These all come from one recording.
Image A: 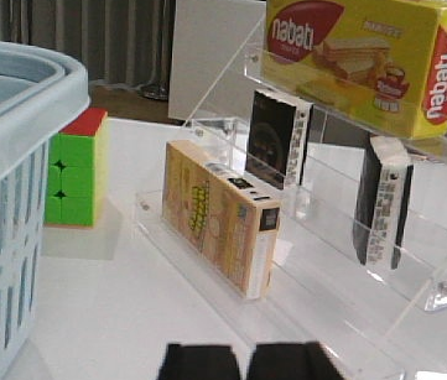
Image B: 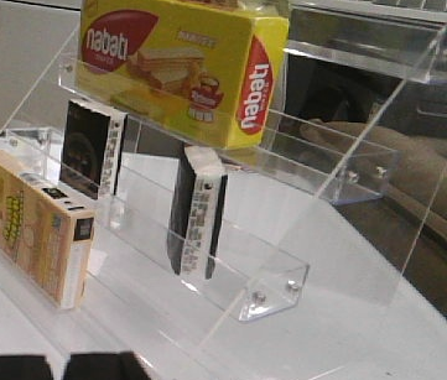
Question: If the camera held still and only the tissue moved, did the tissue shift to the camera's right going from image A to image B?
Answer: no

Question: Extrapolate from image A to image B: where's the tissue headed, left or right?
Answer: left

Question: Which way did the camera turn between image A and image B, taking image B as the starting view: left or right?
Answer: left

